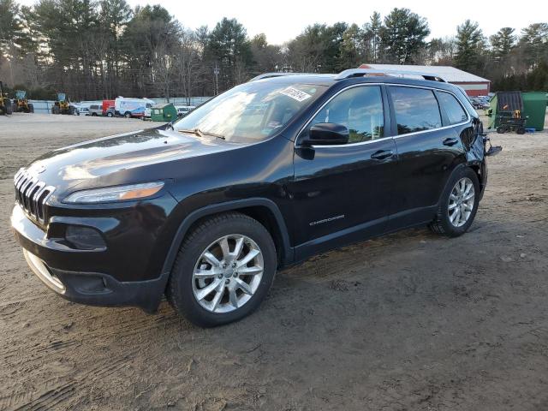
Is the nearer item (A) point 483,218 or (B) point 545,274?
(B) point 545,274

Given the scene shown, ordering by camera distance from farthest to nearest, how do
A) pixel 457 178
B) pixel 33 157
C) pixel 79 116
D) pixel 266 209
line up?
1. pixel 79 116
2. pixel 33 157
3. pixel 457 178
4. pixel 266 209

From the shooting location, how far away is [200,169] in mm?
2969

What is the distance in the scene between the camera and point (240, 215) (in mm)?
3182

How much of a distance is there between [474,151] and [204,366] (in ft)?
13.2

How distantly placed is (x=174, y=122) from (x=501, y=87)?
82.3 meters

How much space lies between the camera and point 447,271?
430 centimetres

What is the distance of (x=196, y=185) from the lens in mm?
2906

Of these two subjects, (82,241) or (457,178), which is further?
(457,178)

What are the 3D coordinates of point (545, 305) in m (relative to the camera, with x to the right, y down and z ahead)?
(2.23, 0.82, 3.65)

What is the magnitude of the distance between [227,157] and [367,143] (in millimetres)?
1450

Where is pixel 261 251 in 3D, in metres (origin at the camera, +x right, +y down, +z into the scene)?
(-0.09, 0.34, 3.28)

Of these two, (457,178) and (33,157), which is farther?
(33,157)

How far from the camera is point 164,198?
9.11ft

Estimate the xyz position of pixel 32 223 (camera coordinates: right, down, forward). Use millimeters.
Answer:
(-1624, 124, 2990)

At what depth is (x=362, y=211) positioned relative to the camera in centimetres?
396

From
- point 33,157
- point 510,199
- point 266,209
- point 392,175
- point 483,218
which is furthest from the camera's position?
point 33,157

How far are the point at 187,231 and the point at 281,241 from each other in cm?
79

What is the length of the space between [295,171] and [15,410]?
2309 mm

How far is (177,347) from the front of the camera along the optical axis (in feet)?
9.87

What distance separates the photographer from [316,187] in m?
3.54

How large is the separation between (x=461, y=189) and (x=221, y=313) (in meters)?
3.32

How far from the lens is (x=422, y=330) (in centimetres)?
324
